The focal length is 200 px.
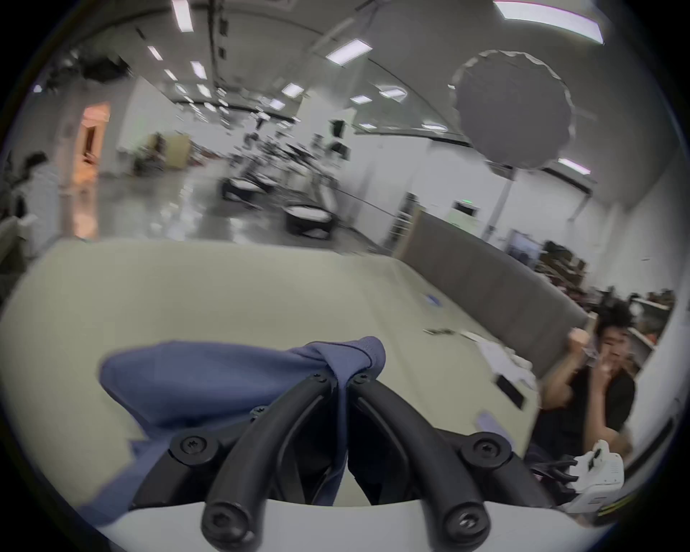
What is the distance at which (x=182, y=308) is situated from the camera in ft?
1.199

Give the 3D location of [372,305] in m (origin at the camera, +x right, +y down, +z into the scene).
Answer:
(0.094, 0.097, 0.692)

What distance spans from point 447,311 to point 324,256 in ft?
2.034

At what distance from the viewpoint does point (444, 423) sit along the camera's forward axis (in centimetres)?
33.8

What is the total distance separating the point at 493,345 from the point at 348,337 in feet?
2.126

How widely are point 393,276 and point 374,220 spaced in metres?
2.111

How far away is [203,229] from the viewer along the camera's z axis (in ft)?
6.064

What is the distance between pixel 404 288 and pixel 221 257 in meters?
0.762

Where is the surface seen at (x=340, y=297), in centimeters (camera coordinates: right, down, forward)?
(-1.6, 6.8, 66.1)

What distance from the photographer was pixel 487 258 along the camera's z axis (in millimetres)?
779

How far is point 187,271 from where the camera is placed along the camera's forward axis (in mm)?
479

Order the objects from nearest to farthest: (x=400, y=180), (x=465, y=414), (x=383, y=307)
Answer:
(x=465, y=414) → (x=383, y=307) → (x=400, y=180)

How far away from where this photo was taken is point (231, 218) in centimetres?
234.9

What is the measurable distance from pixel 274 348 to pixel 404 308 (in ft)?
1.692

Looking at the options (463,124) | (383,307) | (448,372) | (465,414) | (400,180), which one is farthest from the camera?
(400,180)

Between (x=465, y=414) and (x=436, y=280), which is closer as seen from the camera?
(x=465, y=414)

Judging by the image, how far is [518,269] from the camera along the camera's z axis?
660mm

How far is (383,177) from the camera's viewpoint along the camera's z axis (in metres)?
2.765

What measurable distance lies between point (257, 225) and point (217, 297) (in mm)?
2231

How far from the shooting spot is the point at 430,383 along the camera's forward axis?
443 millimetres

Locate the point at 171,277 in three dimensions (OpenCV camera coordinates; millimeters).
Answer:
(-477, 1, 431)

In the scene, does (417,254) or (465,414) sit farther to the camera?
(417,254)
